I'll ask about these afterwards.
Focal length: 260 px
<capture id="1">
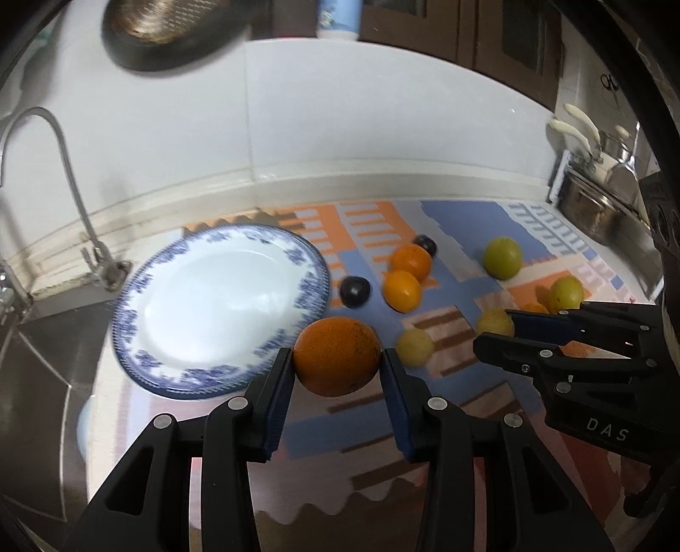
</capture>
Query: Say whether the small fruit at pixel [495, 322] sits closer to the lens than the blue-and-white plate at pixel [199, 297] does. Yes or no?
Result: yes
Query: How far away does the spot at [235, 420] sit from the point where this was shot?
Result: 2.7 inches
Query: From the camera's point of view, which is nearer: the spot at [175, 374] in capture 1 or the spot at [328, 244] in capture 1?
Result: the spot at [175, 374] in capture 1
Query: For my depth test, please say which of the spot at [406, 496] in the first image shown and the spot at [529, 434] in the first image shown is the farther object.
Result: the spot at [406, 496] in the first image shown
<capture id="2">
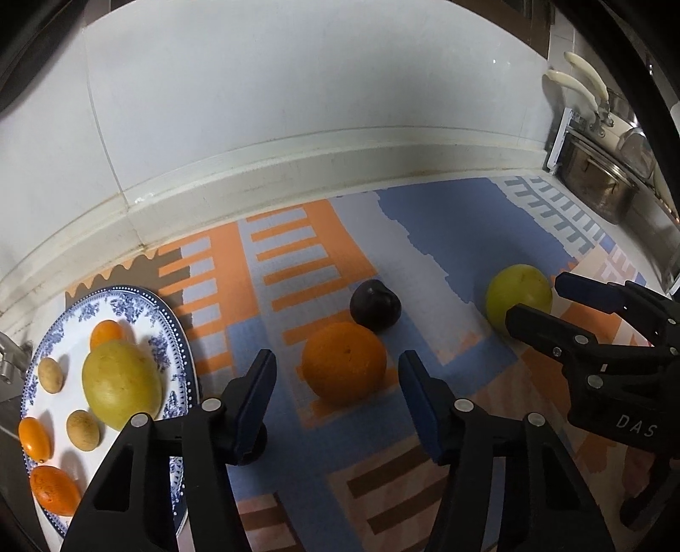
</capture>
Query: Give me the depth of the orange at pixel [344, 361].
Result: 4.3 inches
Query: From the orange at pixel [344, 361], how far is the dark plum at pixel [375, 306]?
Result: 1.7 inches
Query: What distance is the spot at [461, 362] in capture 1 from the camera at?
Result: 7.3 inches
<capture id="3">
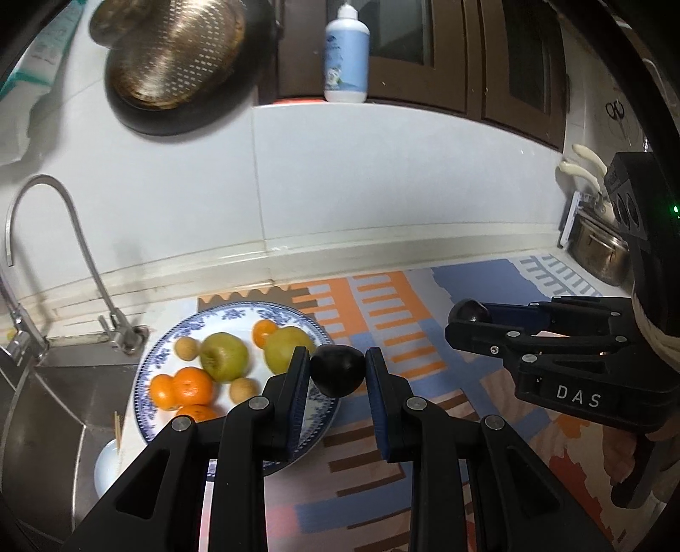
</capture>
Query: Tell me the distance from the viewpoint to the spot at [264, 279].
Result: 14.5 inches
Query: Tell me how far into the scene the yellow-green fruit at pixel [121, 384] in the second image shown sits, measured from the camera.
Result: 3.4 inches
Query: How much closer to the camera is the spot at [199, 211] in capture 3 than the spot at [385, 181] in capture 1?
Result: 3.0 inches
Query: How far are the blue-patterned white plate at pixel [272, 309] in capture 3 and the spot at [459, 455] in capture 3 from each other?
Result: 10.7 inches
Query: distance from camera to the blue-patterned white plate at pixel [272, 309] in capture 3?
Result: 12.0 inches
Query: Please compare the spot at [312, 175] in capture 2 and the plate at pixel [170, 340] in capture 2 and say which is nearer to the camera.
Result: the plate at pixel [170, 340] in capture 2
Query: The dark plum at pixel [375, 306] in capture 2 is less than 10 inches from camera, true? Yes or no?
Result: yes
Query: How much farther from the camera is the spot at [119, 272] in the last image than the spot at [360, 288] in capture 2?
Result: 6.2 inches
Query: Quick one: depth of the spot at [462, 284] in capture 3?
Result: 14.4 inches
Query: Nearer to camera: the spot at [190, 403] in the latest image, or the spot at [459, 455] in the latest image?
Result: the spot at [459, 455] in the latest image
